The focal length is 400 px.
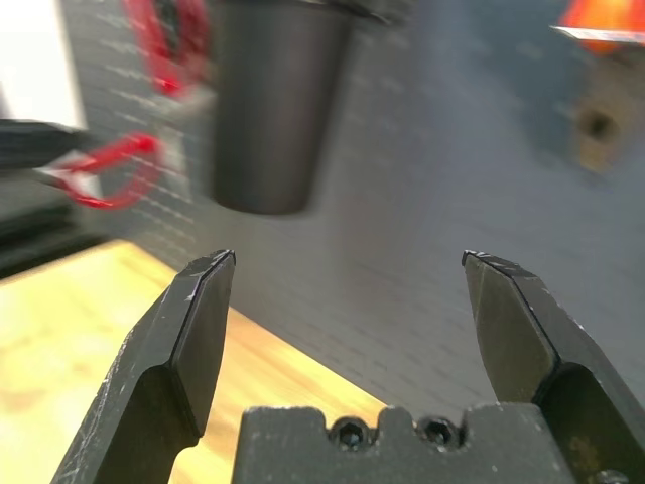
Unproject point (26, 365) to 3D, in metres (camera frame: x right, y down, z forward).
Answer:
(-0.266, 0.112, 0.357)

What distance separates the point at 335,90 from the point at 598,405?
0.164 m

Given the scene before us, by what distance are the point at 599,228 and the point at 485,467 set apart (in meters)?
0.195

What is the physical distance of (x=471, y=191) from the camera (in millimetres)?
236

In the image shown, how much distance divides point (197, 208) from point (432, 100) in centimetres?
27.7

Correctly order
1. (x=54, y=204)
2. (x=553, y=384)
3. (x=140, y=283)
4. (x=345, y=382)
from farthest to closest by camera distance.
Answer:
(x=54, y=204)
(x=140, y=283)
(x=345, y=382)
(x=553, y=384)

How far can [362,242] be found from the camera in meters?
0.300

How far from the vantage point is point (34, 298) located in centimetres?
44.3

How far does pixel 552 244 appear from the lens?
0.712 ft

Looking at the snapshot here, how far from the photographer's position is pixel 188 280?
0.324 ft

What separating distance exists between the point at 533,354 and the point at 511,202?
16.2 cm

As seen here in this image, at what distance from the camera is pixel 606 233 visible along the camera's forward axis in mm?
200

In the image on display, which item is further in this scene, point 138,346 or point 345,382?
point 345,382

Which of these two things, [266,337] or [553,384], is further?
[266,337]

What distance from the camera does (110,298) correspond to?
0.451 meters

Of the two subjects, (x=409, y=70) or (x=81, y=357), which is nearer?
(x=409, y=70)

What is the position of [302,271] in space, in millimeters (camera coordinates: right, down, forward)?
(-14, 26, 351)

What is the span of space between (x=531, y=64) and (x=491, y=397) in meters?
0.208

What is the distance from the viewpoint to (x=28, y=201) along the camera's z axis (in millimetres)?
799

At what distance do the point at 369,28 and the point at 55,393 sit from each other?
14.69 inches

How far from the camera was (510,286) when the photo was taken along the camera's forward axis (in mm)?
95

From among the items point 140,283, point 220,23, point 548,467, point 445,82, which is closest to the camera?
point 548,467

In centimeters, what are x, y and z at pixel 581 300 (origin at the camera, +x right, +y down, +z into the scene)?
(14.3, 3.2, 21.7)
